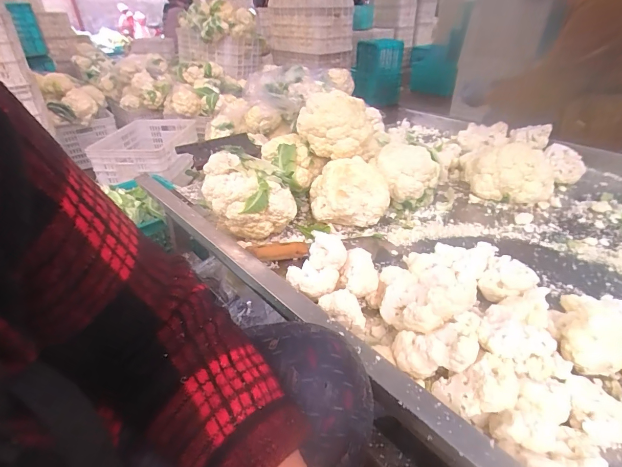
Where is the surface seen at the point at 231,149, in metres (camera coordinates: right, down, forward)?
(-0.161, -0.170, 0.724)

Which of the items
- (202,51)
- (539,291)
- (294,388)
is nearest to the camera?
(294,388)

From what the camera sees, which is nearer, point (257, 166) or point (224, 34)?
point (257, 166)

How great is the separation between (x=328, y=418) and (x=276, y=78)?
1.633 m

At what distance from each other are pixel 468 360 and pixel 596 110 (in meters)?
1.004

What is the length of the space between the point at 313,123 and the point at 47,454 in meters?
0.685

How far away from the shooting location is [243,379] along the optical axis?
11.07 inches

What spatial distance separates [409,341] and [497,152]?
1.882 ft

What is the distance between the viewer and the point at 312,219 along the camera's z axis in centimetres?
82.2

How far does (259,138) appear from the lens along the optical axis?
1.541 metres

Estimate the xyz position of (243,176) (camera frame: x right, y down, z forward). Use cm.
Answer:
(-13.1, -11.1, 69.8)

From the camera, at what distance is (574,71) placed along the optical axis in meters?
0.983

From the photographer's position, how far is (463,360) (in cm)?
39.1

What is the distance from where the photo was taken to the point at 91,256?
0.717ft

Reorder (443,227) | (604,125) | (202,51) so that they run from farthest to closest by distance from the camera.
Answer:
(202,51) > (604,125) > (443,227)

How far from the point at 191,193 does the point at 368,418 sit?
73.1 centimetres

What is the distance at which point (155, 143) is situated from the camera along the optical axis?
6.238 feet

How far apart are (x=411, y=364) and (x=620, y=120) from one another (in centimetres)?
103.2

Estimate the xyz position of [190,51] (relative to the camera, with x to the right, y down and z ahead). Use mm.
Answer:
(-816, -1227, 2418)

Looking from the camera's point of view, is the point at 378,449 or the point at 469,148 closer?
the point at 378,449

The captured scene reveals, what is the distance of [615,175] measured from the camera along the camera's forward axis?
3.097 ft

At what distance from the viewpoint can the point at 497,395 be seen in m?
0.371

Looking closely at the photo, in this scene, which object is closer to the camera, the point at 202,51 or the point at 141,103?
the point at 141,103
